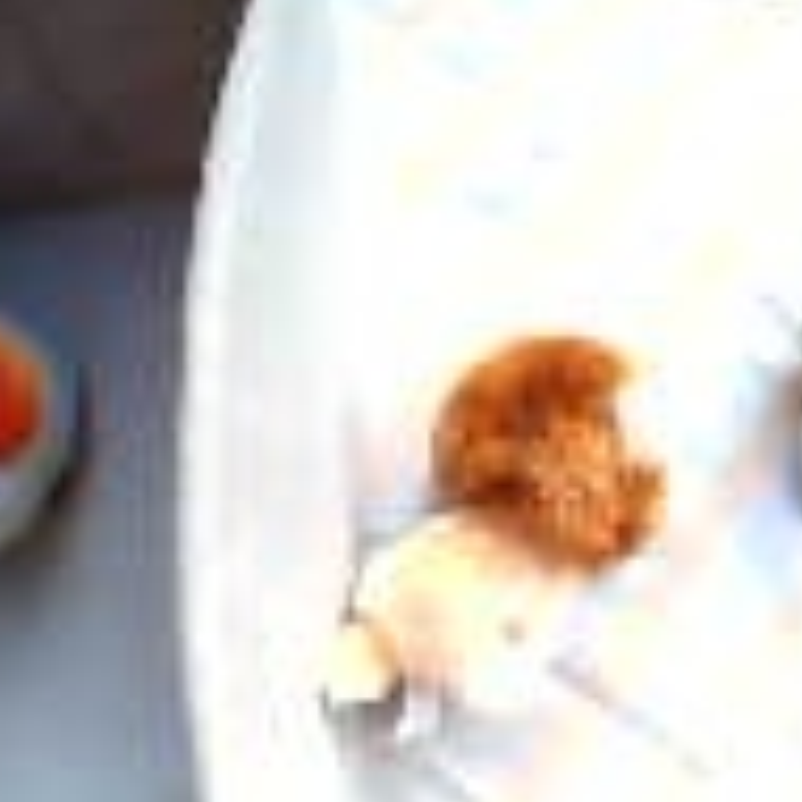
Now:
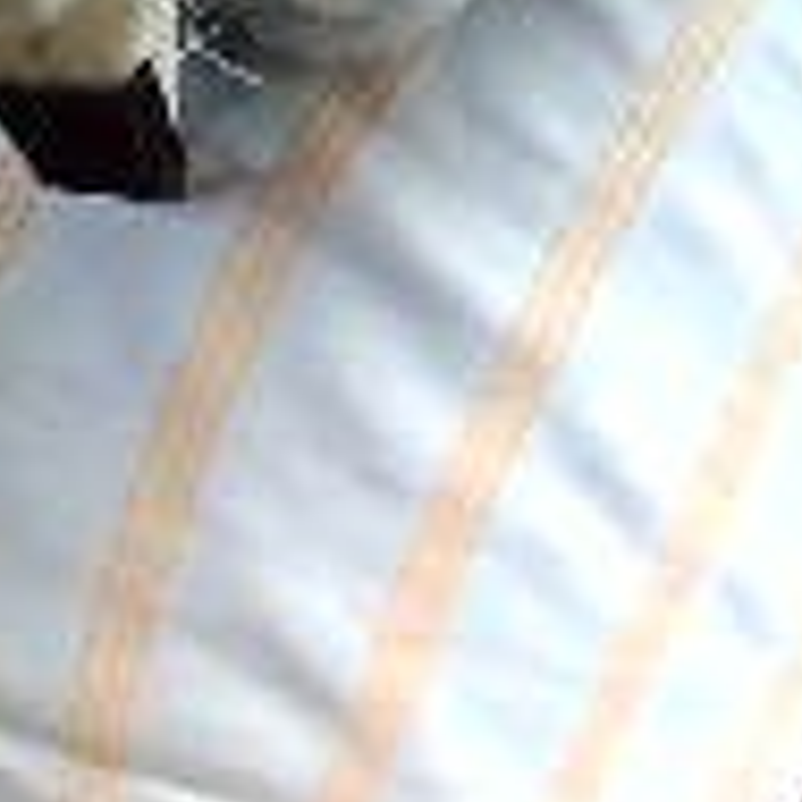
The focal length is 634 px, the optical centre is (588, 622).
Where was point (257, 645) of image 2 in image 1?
[791, 735]
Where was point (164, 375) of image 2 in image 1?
[787, 603]
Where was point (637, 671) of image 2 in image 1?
out of view
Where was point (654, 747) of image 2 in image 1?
out of view
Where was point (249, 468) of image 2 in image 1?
out of view
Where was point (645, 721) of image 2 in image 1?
out of view
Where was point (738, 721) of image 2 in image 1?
out of view
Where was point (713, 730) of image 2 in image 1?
out of view
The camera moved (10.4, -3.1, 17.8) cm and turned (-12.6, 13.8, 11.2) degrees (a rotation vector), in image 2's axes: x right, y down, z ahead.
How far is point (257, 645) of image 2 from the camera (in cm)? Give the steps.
Same point in image 1: (791, 735)
Lens distortion: too large to triangulate
Depth by eye ≈ 13.9 cm
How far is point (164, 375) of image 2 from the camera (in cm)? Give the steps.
Same point in image 1: (787, 603)
Lens distortion: too large to triangulate
Depth by eye ≈ 11.4 cm
